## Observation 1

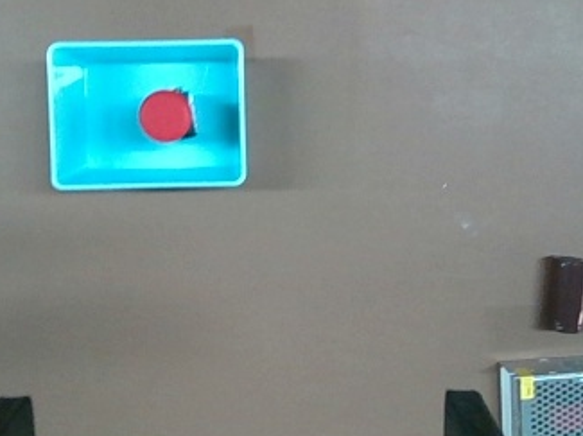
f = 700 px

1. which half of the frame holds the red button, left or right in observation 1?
Left
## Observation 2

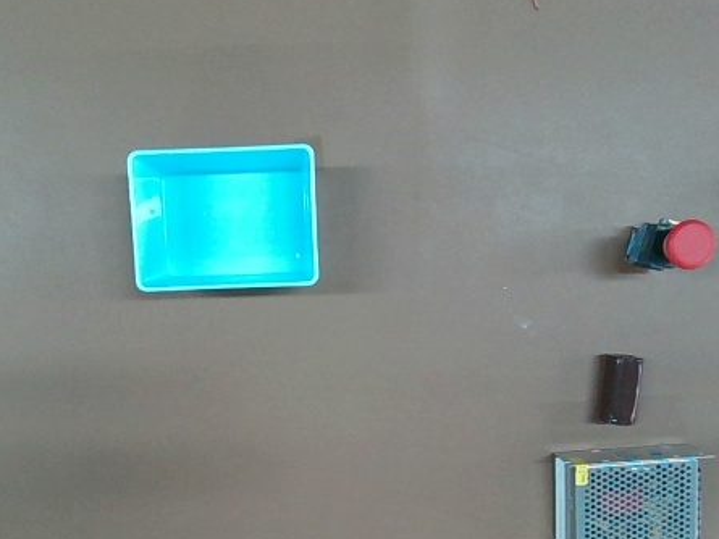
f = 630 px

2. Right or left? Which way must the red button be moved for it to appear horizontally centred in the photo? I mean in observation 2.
Left
